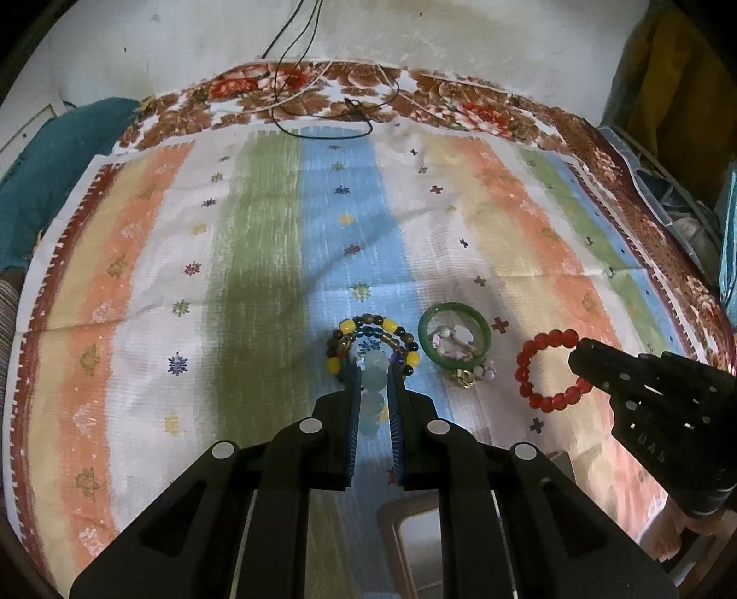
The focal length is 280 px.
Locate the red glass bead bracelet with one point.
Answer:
(547, 371)

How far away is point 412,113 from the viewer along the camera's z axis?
1.837ft

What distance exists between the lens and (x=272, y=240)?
30.9cm

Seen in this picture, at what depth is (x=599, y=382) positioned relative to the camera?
0.409 ft

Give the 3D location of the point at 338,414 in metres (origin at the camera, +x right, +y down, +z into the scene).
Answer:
(-0.011, 0.035, 0.086)

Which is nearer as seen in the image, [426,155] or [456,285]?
[456,285]

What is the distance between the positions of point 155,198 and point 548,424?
0.601 meters

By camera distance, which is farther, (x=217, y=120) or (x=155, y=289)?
(x=217, y=120)

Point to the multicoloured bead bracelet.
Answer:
(373, 343)

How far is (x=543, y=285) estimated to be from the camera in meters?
0.330

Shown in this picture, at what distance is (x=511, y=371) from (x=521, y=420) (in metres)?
0.052

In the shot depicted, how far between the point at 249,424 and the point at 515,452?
0.207 metres

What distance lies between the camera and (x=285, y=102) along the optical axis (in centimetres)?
51.3

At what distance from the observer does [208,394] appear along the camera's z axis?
20.8 centimetres

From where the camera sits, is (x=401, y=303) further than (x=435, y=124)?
No

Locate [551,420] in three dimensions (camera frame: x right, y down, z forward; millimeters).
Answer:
(183, 120, 232)

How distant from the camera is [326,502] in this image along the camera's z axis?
0.584ft

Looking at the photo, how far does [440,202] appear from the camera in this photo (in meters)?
0.381

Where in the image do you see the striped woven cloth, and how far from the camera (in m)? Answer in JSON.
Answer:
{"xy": [258, 240], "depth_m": 0.307}

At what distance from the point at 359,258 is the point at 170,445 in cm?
26.9
